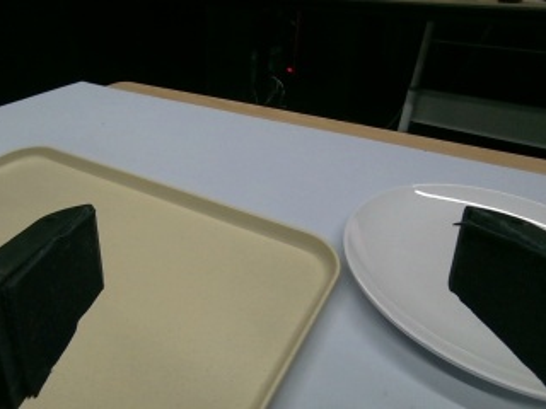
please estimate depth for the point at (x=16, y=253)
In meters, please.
About 0.064 meters from the camera.
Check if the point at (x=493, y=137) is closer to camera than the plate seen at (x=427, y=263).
No
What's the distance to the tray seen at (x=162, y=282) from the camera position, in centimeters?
About 25.4 centimeters.
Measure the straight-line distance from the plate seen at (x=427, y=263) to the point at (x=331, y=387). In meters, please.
Roughly 0.127 meters.
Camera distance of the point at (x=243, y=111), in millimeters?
Roughly 605 millimeters.
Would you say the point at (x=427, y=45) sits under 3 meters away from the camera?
Yes
